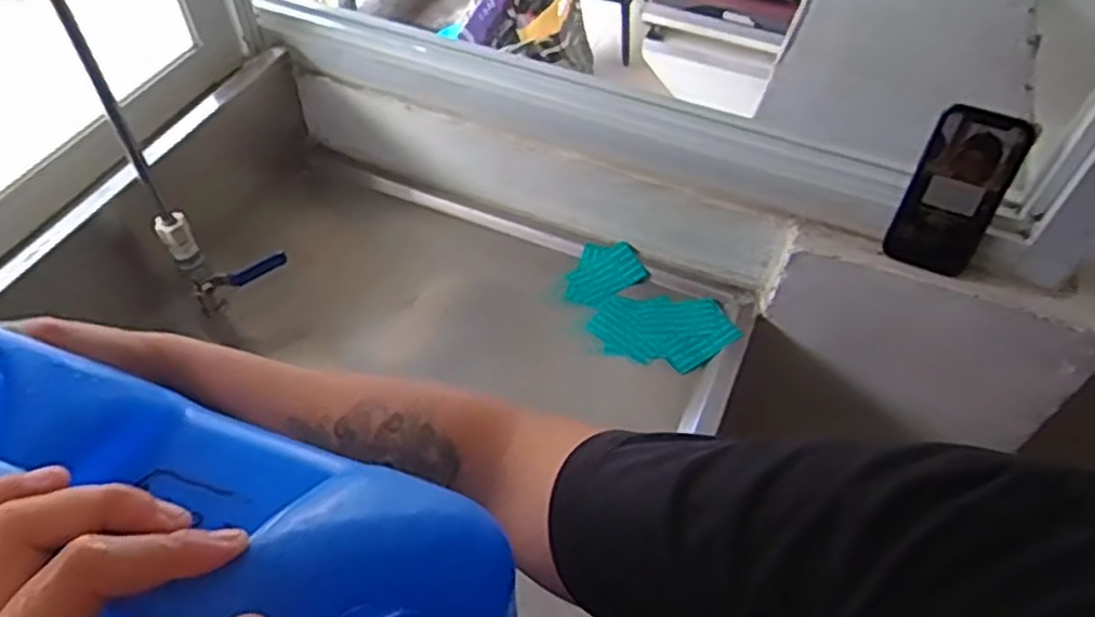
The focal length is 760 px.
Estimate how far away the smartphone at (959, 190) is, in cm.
68.2
